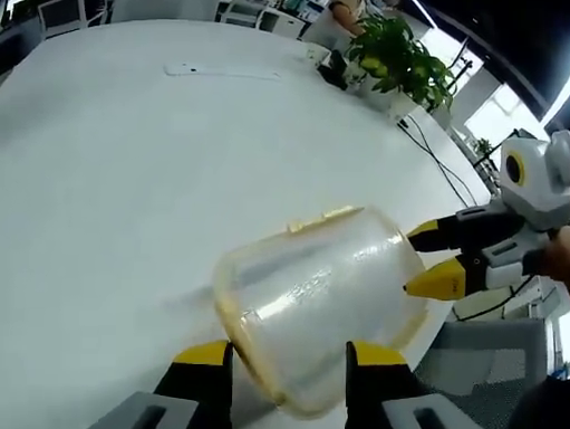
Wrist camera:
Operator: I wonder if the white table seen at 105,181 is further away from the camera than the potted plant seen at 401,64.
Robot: No
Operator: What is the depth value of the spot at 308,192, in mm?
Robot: Depth: 288 millimetres.
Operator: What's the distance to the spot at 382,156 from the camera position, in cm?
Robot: It's about 46.3 centimetres away.
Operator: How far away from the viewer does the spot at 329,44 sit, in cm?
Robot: It's about 120.3 centimetres away.
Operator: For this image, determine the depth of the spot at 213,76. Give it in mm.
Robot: About 375 millimetres.
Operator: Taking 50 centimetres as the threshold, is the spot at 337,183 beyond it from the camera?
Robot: No
